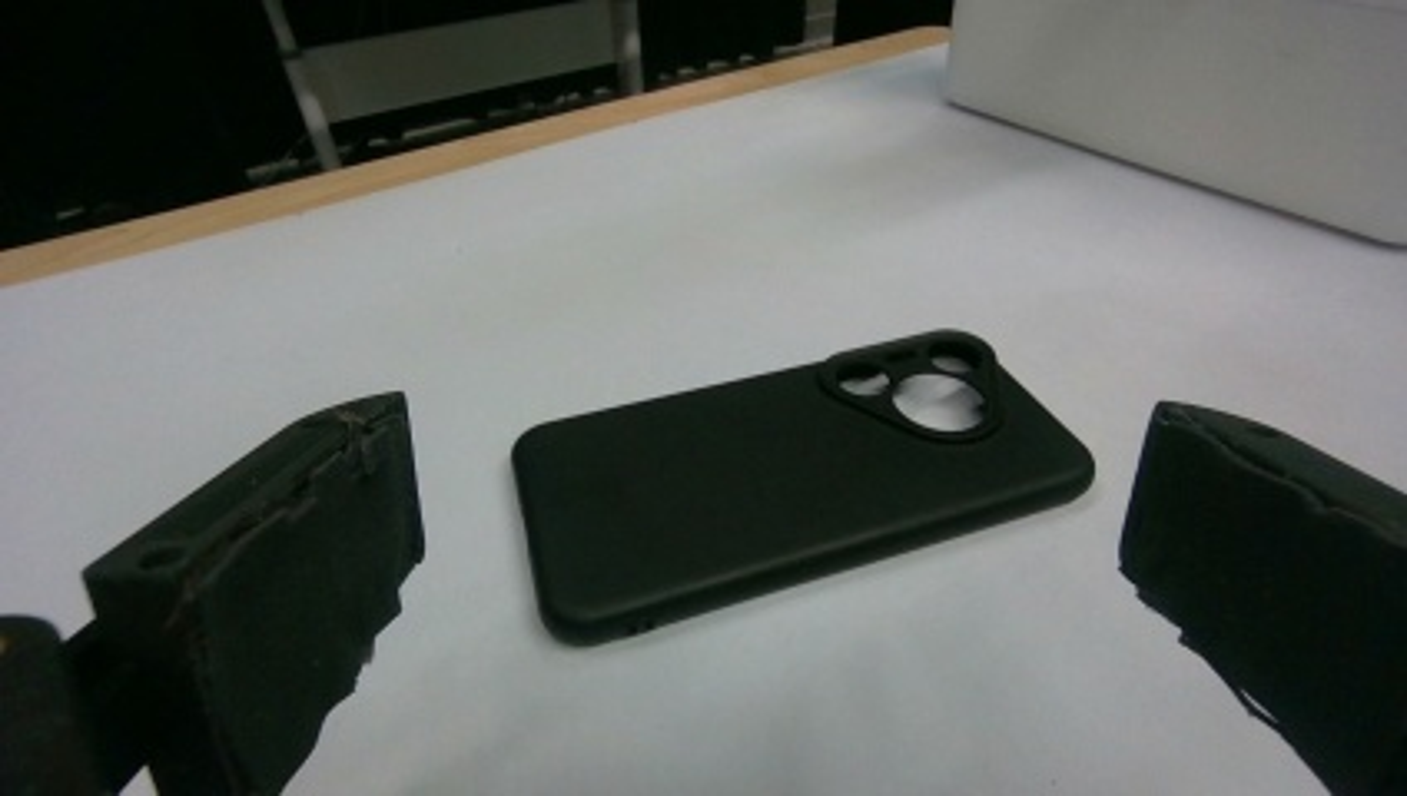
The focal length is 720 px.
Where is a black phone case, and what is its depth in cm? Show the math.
Pixel: (725, 489)
Edges: (528, 543), (1054, 420)
Apparent size = √((1054 − 528)² + (543 − 420)²) = 540 px
Actual size ≈ 16.0 cm
Depth = focal length × actual size / apparent size = 720 × 16.0 / 540 = 21.3 cm
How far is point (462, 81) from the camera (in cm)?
163.5
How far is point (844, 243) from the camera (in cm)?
32.8
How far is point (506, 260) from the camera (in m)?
0.321
